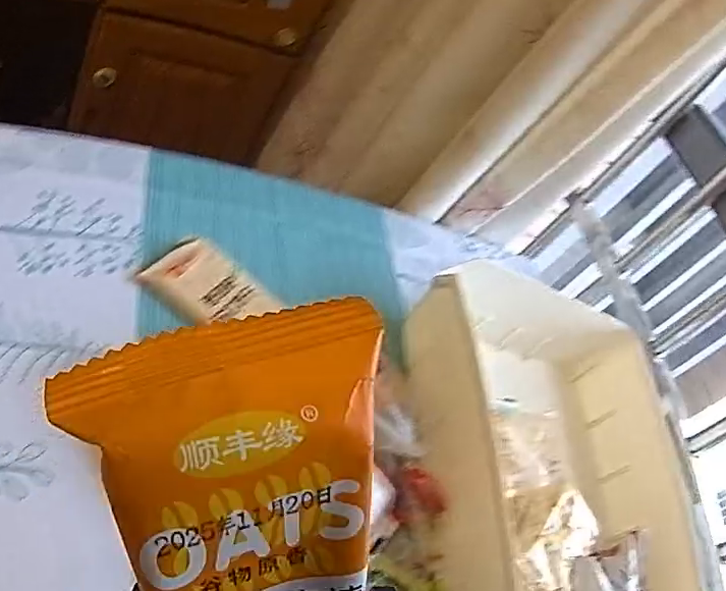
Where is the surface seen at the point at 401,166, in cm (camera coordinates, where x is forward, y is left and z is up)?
(67.4, -4.4, 14.1)

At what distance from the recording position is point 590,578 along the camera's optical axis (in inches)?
16.12

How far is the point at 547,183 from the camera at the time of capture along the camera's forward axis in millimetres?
625

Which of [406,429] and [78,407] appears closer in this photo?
[78,407]

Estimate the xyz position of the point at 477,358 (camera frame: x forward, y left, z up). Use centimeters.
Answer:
(42.6, -7.9, -4.1)

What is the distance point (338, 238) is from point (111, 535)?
1.120 feet

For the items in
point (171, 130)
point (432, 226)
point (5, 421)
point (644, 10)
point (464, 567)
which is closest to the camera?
point (5, 421)

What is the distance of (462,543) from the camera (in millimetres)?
383

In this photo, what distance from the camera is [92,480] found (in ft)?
1.067

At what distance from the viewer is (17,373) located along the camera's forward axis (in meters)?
0.340

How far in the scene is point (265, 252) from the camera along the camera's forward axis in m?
0.514

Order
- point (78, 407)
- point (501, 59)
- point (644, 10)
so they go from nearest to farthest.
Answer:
point (78, 407) → point (644, 10) → point (501, 59)

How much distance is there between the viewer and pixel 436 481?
0.429m

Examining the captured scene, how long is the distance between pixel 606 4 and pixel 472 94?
0.555 ft

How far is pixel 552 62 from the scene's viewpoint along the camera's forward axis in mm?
528

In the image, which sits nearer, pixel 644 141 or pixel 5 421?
pixel 5 421

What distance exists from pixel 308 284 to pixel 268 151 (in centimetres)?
63.2

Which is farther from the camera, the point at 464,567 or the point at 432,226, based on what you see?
the point at 432,226

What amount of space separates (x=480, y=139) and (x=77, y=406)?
0.572 metres

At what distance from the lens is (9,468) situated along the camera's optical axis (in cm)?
30.2

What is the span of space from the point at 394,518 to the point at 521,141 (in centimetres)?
39.0

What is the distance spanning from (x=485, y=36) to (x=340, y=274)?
275mm

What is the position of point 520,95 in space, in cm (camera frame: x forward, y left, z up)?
(56.1, -15.1, 19.3)
